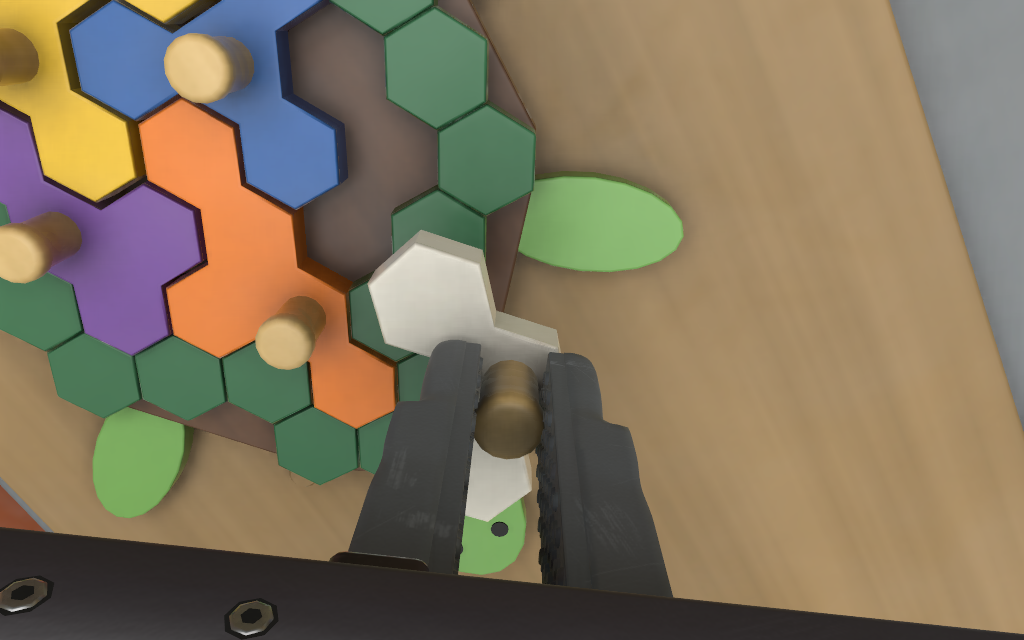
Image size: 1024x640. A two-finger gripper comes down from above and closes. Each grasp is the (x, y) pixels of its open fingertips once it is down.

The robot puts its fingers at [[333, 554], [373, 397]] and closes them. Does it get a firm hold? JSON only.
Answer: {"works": false, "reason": "misses"}

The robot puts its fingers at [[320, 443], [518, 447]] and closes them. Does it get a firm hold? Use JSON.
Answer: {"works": false, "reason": "misses"}

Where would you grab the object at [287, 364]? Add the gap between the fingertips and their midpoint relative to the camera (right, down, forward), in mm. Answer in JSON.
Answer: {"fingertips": [[242, 283], [357, 354]], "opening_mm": 37, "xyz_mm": [-59, 0, 201]}

